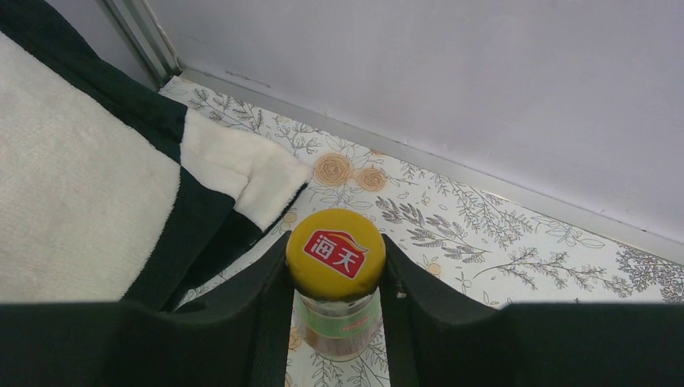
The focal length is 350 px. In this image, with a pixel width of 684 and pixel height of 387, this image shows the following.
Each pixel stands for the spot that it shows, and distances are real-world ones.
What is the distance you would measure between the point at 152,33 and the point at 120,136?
0.804ft

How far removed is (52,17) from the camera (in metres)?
0.224

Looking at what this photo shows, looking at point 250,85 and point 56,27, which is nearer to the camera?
point 56,27

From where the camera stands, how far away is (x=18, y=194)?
0.537 feet

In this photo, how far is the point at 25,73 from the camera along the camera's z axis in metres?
0.176

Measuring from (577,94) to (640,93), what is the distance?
3.3cm

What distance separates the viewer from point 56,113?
183mm

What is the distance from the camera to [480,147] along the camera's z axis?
0.329m

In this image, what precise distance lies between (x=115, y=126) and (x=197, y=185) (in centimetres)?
7.4

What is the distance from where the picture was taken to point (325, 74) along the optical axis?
0.341 m

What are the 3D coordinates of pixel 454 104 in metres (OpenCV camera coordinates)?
(0.096, -0.080, 0.299)

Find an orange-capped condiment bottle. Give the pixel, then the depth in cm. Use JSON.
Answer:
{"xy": [335, 252], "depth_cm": 11.1}

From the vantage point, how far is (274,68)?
0.371 metres

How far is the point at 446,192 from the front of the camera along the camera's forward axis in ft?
1.101

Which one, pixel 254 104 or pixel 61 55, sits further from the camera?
pixel 254 104

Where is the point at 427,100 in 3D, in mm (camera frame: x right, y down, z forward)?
(74, -87, 309)

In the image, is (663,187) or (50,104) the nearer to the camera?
(50,104)

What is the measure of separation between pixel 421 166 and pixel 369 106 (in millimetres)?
81
